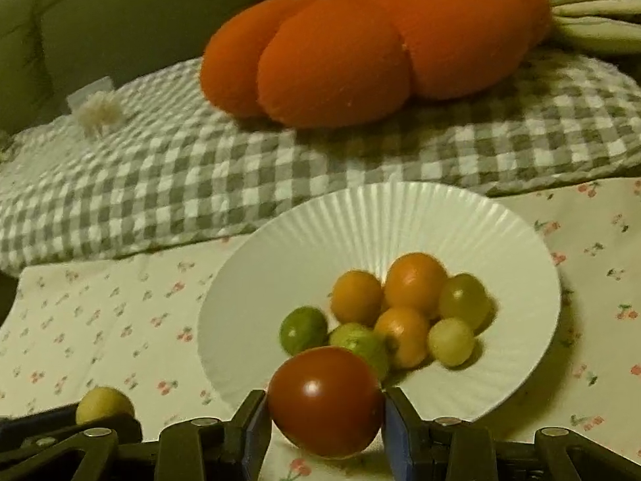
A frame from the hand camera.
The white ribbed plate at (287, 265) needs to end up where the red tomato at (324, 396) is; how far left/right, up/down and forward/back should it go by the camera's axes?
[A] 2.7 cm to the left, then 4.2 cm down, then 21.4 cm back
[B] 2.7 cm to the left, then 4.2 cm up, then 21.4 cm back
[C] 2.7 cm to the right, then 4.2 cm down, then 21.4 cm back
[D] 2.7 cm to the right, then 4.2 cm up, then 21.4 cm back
[C]
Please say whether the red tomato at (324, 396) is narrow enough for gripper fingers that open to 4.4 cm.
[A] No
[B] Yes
[B]
